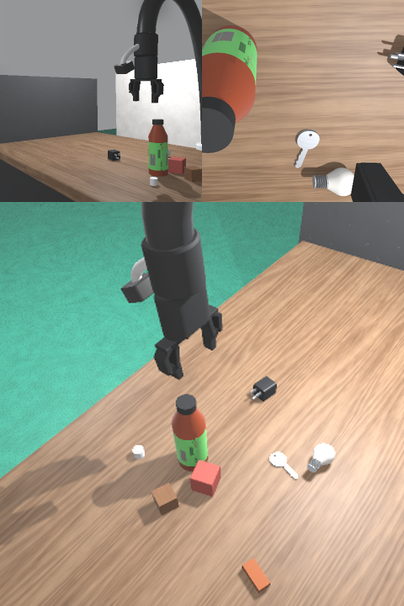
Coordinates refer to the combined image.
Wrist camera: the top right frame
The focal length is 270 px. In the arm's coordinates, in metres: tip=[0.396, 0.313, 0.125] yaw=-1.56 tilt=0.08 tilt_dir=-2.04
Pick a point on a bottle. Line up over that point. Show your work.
Bottle: at (218, 89)
Going straight down, the gripper lands at: (266, 39)
Error right in the image ≈ -0.031 m
Error up in the image ≈ 0.003 m
Image right, in the arm's axes = (cos(yaw), sin(yaw)) = (cos(-1.56), sin(-1.56)) = (0.011, -1.000)
Image up, in the arm's axes = (-sin(yaw), cos(yaw)) = (1.000, 0.011)
Move = error right × image right + error up × image up = -0.031 × (0.011, -1.000) + 0.003 × (1.000, 0.011) = (0.003, 0.031) m
Target = tip + move = (0.396, 0.313) + (0.003, 0.031) = (0.399, 0.344) m
Distance to move = √(0.003² + 0.031²) = 0.031 m
Lined up before moving (within 0.02 m)? 0.031 ≥ 0.02, so no
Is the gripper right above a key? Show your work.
Key: at (306, 144)
Going straight down, the gripper lands at: (266, 39)
Error right in the image ≈ 0.052 m
Error up in the image ≈ -0.133 m
Image right, in the arm's axes = (cos(yaw), sin(yaw)) = (cos(-1.56), sin(-1.56)) = (0.011, -1.000)
Image up, in the arm's axes = (-sin(yaw), cos(yaw)) = (1.000, 0.011)
Move = error right × image right + error up × image up = 0.052 × (0.011, -1.000) + (-0.133) × (1.000, 0.011) = (-0.132, -0.053) m
Target = tip + move = (0.396, 0.313) + (-0.132, -0.053) = (0.264, 0.260) m
Distance to move = √((-0.132)² + (-0.053)²) = 0.142 m
Lined up (within 0.02 m)? 0.142 ≥ 0.02, so no
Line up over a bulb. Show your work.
Bulb: at (335, 181)
Going straight down, the gripper lands at: (266, 39)
Error right in the image ≈ 0.088 m
Error up in the image ≈ -0.173 m
Image right, in the arm's axes = (cos(yaw), sin(yaw)) = (cos(-1.56), sin(-1.56)) = (0.011, -1.000)
Image up, in the arm's axes = (-sin(yaw), cos(yaw)) = (1.000, 0.011)
Move = error right × image right + error up × image up = 0.088 × (0.011, -1.000) + (-0.173) × (1.000, 0.011) = (-0.172, -0.090) m
Target = tip + move = (0.396, 0.313) + (-0.172, -0.090) = (0.224, 0.223) m
Distance to move = √((-0.172)² + (-0.090)²) = 0.194 m
Lined up before moving (within 0.02 m)? 0.194 ≥ 0.02, so no
